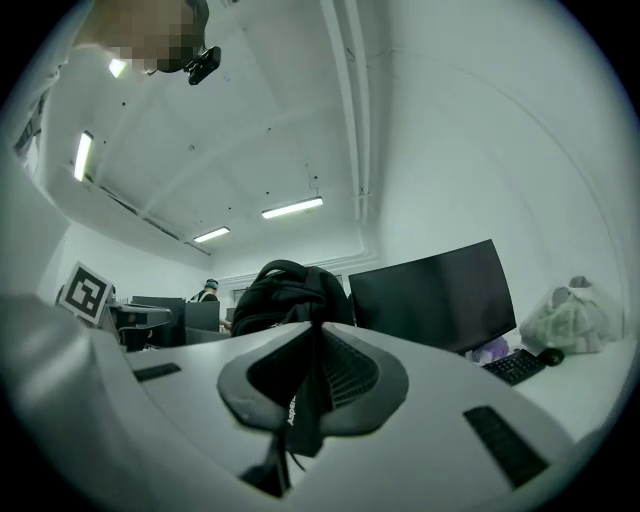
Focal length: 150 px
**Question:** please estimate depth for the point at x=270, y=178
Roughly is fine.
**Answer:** Looks like 254 cm.

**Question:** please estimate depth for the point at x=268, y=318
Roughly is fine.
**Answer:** Looks like 34 cm.

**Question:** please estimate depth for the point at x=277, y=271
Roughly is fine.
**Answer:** Looks like 37 cm.

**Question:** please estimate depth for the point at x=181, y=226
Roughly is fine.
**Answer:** Looks like 326 cm.

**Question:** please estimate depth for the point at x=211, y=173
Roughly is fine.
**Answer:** Looks like 215 cm.

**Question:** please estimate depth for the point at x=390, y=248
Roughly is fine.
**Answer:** Looks like 256 cm.

